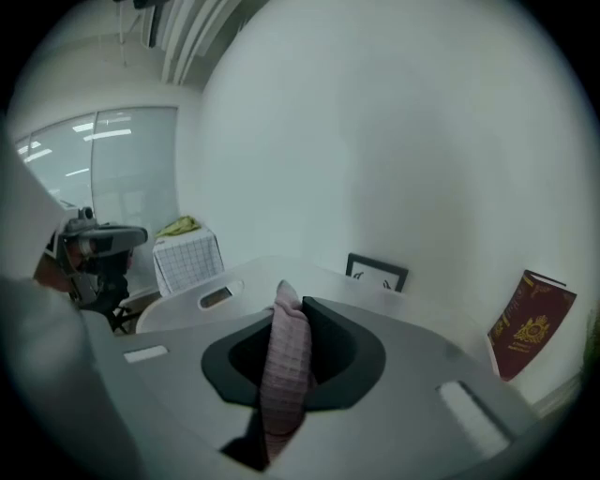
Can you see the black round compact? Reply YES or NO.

NO.

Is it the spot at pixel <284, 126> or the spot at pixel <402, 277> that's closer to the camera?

The spot at pixel <402, 277>.

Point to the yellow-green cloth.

<183, 226>

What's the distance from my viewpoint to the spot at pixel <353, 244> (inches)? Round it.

14 inches.

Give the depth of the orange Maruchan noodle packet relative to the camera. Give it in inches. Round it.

Not in view.

